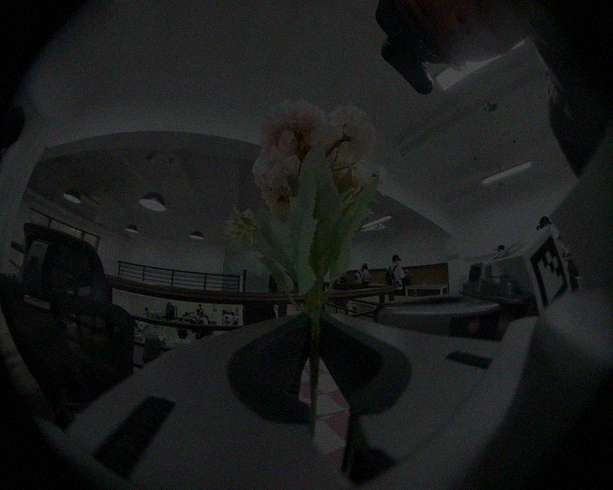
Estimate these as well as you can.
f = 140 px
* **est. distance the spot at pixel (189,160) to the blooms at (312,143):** 3.96 m
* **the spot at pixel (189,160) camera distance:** 2.42 m
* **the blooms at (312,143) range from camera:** 0.10 m
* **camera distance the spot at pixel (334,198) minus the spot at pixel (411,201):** -1.94 m
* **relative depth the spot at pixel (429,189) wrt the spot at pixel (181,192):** -0.69 m
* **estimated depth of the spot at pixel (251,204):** 4.67 m
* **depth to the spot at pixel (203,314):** 4.97 m
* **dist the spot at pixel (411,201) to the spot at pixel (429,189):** 1.49 m
